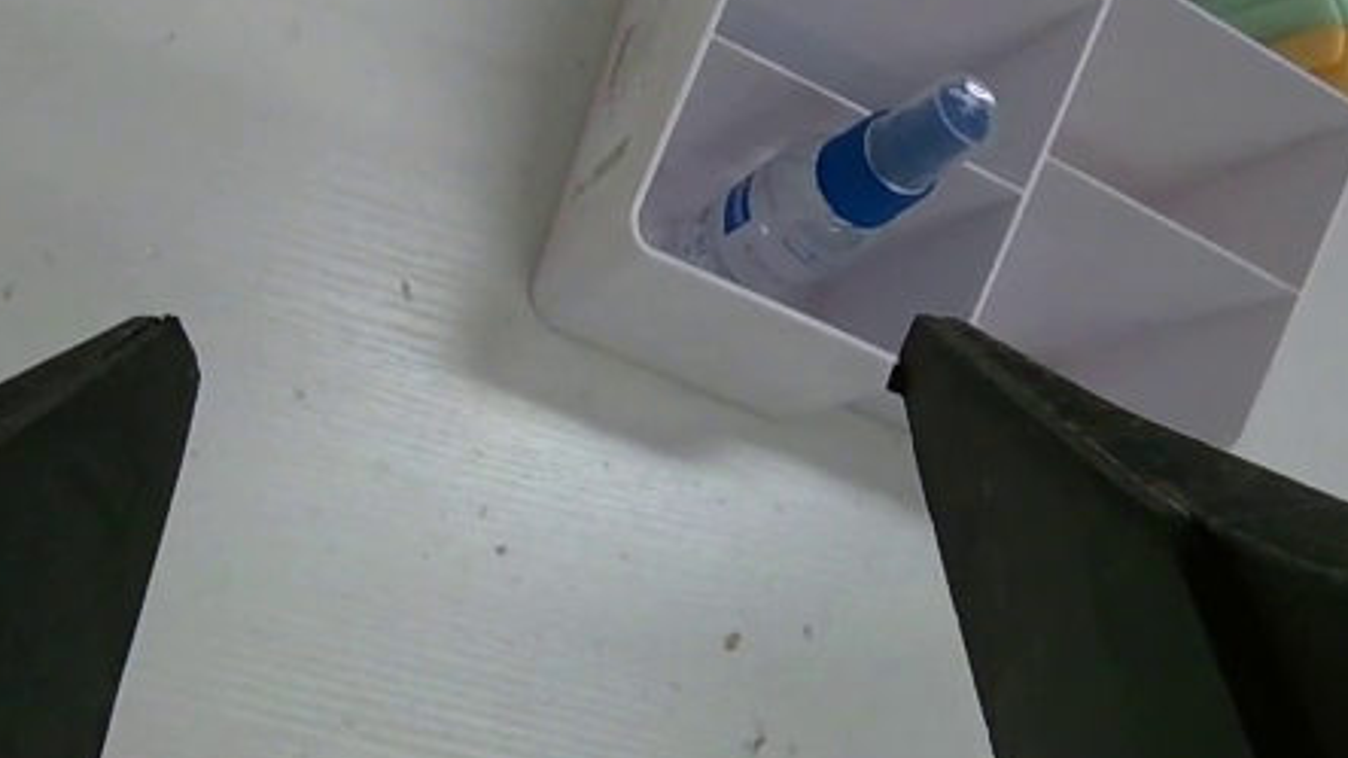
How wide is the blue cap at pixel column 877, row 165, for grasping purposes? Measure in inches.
0.7 in
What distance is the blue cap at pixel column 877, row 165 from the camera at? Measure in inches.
10.1 in
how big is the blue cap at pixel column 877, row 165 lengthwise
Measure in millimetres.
43 mm
